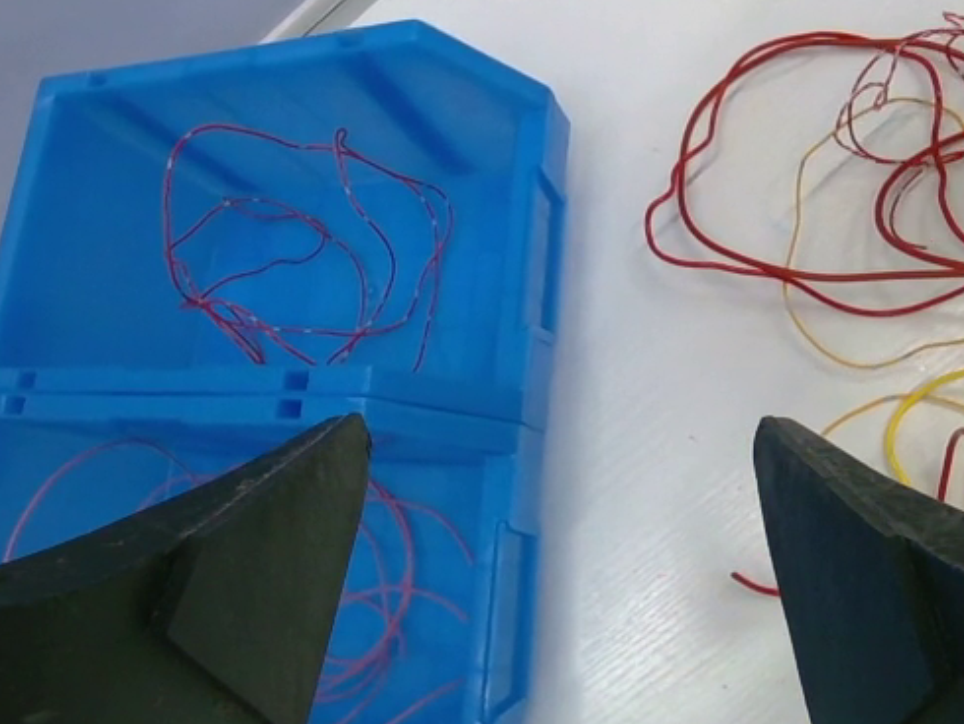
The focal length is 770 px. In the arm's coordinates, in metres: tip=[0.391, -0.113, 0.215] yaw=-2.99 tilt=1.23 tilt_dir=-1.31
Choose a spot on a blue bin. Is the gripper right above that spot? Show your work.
Blue bin: pixel (87, 315)
Going straight down, the gripper lands at: (723, 525)
Error right in the image ≈ -0.281 m
Error up in the image ≈ 0.101 m
Image right, in the arm's axes = (cos(yaw), sin(yaw)) = (cos(-2.99), sin(-2.99)) = (-0.989, -0.151)
Image up, in the arm's axes = (-sin(yaw), cos(yaw)) = (0.151, -0.989)
Move = error right × image right + error up × image up = -0.281 × (-0.989, -0.151) + 0.101 × (0.151, -0.989) = (0.293, -0.057) m
Goal = tip + move = (0.391, -0.113) + (0.293, -0.057) = (0.684, -0.170) m
Length of the move = √(0.293² + (-0.057)²) = 0.298 m
Lined up (within 0.02 m)? 0.298 ≥ 0.02, so no
